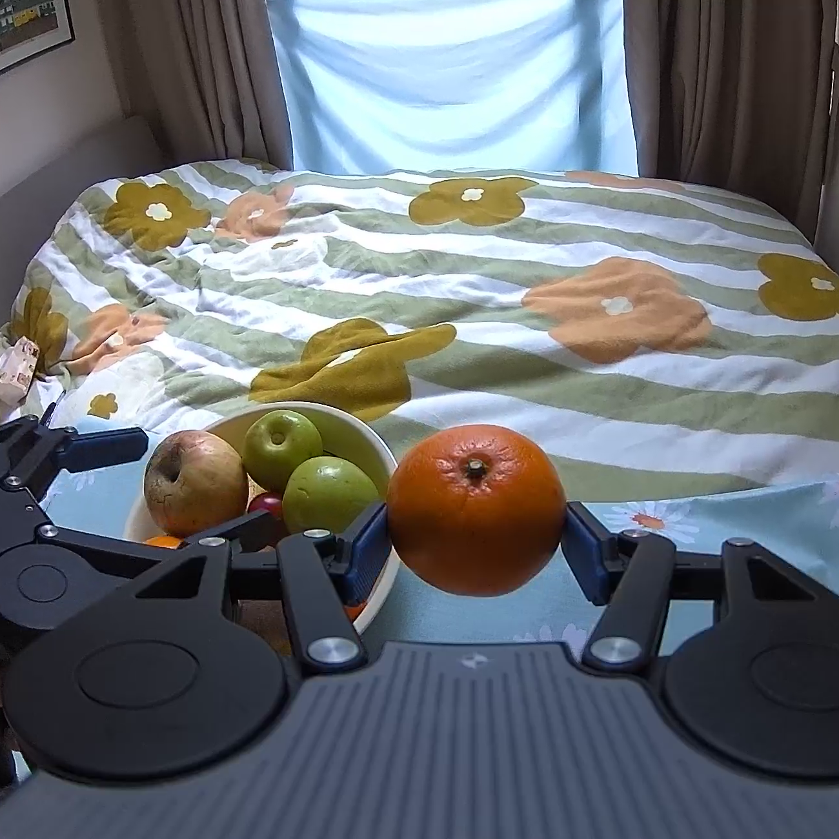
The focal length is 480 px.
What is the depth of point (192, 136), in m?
1.250
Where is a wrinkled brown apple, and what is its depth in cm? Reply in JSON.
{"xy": [195, 479], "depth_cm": 24.0}
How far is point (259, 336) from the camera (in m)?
0.759
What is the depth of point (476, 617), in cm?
23.9
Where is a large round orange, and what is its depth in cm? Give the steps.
Pixel: (475, 496)
Endpoints: (387, 510), (565, 510)
Span in pixels = 565 - 387 = 178 px
Physical span ~ 4.7 cm
Distance from the camera = focal length * physical span / span in pixels = 480 * 4.7 / 178 = 12.7 cm
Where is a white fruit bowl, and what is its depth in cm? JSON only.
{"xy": [346, 435], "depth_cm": 30.1}
